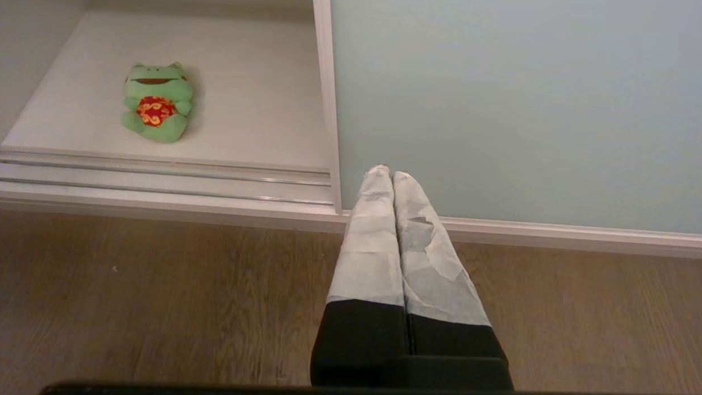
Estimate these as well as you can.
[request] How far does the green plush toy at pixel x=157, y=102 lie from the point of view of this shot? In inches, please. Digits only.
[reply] 27.7
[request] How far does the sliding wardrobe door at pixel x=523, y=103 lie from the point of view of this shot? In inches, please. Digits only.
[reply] 15.9
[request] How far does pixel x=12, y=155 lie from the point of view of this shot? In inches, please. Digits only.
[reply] 28.9
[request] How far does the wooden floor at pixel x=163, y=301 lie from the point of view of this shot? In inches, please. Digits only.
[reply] 26.6
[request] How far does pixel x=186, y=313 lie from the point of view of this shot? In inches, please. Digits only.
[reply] 26.2
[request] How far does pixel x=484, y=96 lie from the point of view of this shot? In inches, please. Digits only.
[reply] 15.5
